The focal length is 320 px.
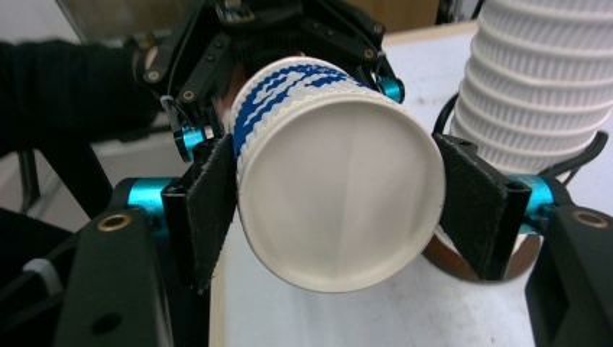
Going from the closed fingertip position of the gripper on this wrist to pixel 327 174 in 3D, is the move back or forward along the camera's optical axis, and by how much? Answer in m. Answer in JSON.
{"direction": "back", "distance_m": 0.029}

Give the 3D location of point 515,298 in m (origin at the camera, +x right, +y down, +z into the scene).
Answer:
(0.164, 0.098, 0.244)

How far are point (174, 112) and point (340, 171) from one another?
11.1cm

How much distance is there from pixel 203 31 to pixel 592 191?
379mm

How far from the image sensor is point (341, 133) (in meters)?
0.08

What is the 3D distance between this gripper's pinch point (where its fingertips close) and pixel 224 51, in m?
0.11

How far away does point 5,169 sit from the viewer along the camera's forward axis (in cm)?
137.5

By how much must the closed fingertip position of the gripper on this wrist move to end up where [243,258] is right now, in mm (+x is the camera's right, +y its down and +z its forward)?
(-67, 73, 181)

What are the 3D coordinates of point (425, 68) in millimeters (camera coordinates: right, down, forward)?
(195, -171, 512)

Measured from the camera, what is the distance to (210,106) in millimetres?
159

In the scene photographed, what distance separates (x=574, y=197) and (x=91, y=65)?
18.90 inches

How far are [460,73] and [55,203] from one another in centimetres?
152.8

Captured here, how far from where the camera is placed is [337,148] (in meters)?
0.08

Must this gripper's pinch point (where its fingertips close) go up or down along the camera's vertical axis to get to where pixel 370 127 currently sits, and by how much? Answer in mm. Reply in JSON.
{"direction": "up", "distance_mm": 18}

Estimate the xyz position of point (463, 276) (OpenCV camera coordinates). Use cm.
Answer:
(12.7, 8.4, 25.3)

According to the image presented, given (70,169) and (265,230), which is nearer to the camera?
(265,230)

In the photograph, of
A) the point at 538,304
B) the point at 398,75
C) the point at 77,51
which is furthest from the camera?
the point at 398,75

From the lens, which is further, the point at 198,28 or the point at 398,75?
the point at 398,75

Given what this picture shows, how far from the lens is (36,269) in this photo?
66 mm

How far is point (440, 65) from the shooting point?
0.52 meters

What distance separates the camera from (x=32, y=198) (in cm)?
121.4

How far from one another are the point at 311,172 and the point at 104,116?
1.007 feet

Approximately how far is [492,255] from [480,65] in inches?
5.36

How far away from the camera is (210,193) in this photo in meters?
0.08

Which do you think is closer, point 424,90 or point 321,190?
point 321,190

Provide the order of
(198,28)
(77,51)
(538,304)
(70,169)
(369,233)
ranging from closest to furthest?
(538,304), (369,233), (198,28), (77,51), (70,169)

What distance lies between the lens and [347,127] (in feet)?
0.26
